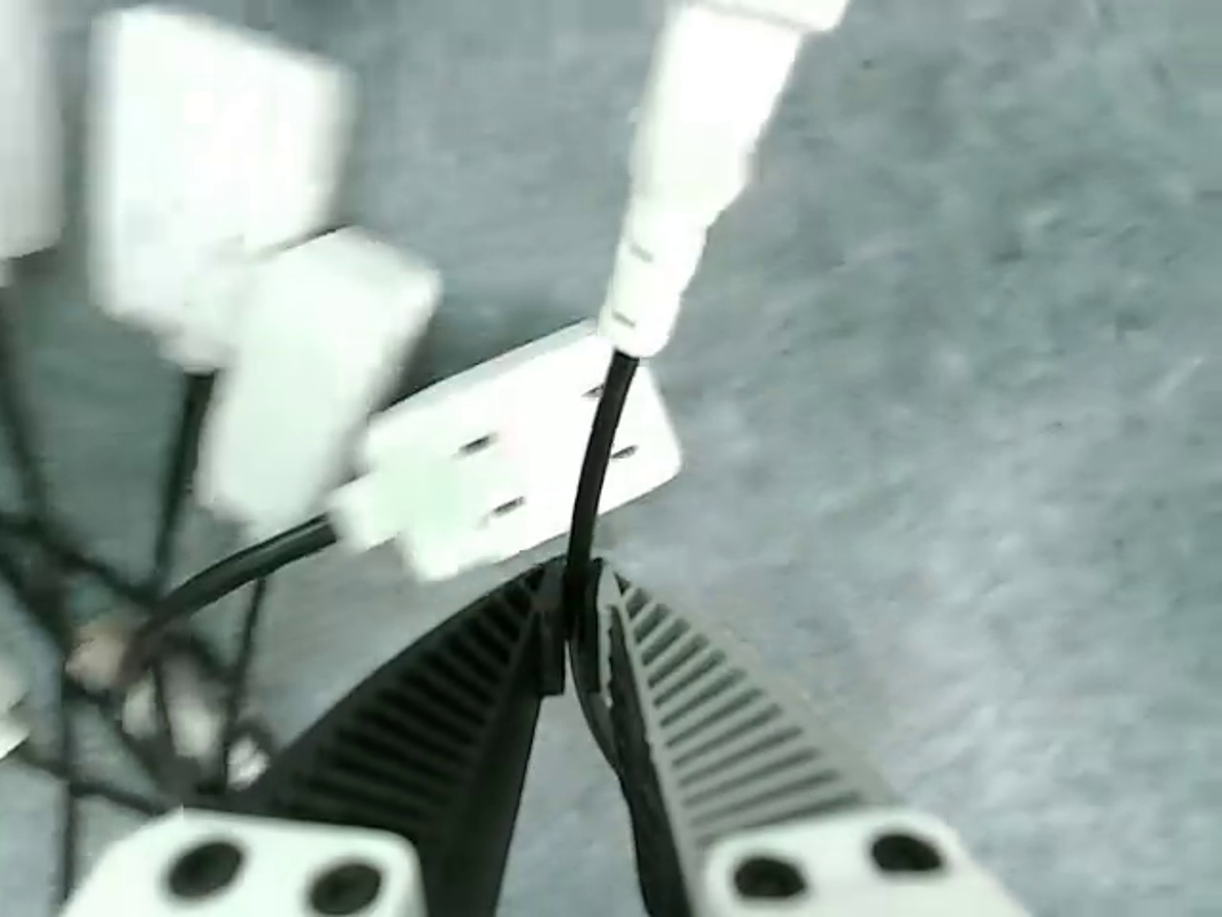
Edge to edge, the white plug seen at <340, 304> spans 2.4 centimeters.
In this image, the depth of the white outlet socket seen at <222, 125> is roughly 12.8 centimeters.
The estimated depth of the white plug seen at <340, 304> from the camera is 13.4 centimeters.
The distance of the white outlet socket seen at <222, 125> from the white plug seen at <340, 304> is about 3.0 centimeters.
